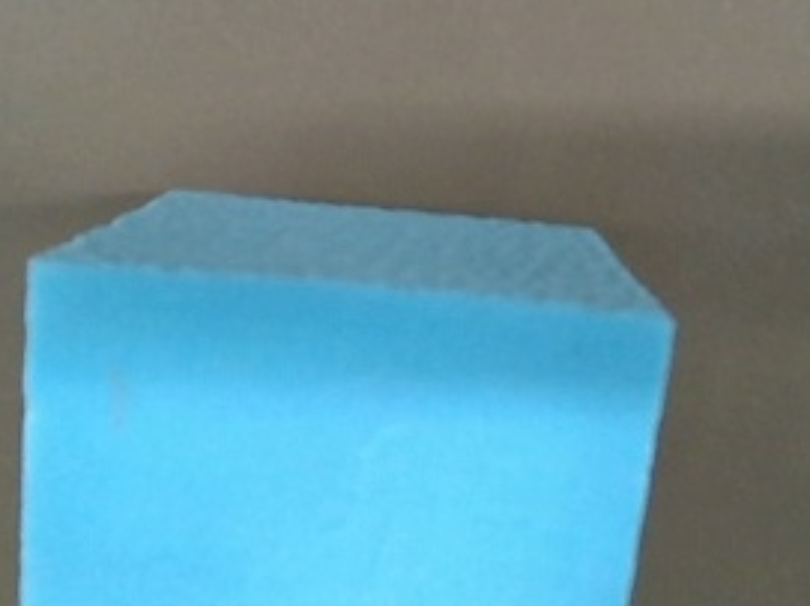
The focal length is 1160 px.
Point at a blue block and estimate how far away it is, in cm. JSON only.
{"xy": [342, 440], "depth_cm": 11.0}
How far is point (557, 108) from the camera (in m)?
0.168
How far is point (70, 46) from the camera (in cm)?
16.5
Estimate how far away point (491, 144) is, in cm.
16.8
